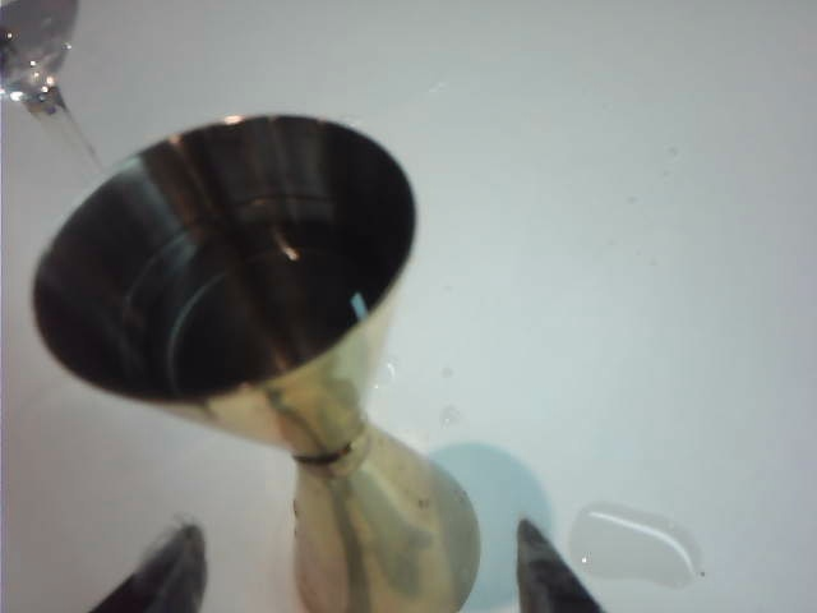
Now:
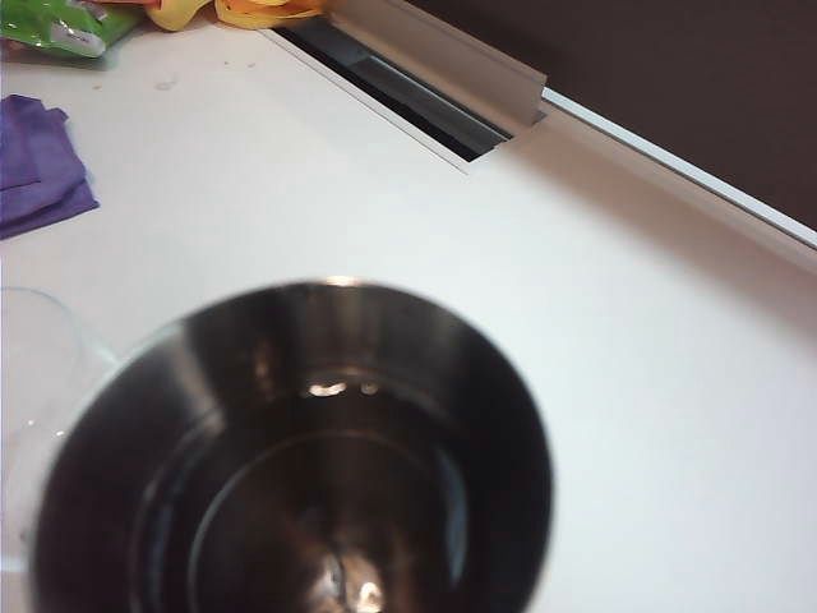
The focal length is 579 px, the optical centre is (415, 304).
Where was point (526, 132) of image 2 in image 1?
out of view
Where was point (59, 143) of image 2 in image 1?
out of view
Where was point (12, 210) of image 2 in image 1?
out of view
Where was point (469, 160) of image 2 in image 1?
out of view
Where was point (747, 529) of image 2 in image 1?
out of view
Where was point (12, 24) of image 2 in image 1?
out of view
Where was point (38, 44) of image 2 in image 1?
out of view
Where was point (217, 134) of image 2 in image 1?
out of view
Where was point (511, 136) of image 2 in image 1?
out of view
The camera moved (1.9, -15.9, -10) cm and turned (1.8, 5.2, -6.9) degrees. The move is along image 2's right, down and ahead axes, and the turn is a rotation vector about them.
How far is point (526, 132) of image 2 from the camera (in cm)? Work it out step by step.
Same point in image 1: out of view, so can't triangulate
Depth by eye ≈ 59.7 cm
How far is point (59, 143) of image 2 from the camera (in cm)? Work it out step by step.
Same point in image 1: out of view, so can't triangulate
Depth by eye ≈ 54.7 cm
